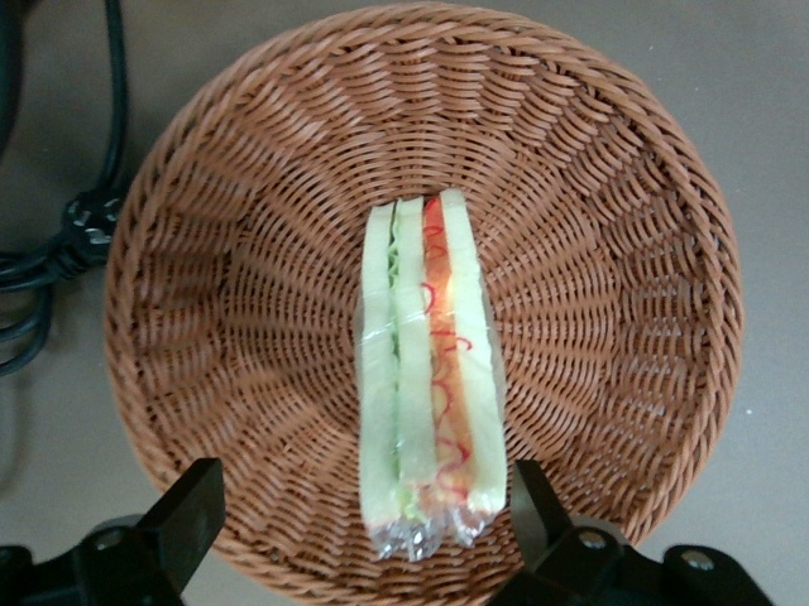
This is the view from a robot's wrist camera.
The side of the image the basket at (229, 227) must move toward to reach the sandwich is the right.
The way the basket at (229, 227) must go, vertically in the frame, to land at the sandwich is down.
